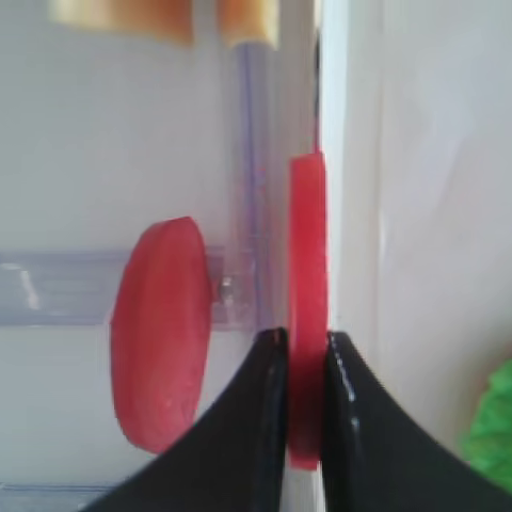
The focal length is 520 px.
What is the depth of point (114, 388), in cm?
14.9
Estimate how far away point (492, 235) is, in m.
0.21
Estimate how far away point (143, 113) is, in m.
0.21
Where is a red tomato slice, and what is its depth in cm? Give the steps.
Position in the image: (307, 171)
Endpoints: (307, 468), (309, 155)
Apparent span = sqrt((309 - 307)^2 + (468 - 155)^2) = 313 px
Actual span: about 6.0 cm
Depth = focal length * actual span / apparent span = 520 * 6.0 / 313 = 10.0 cm
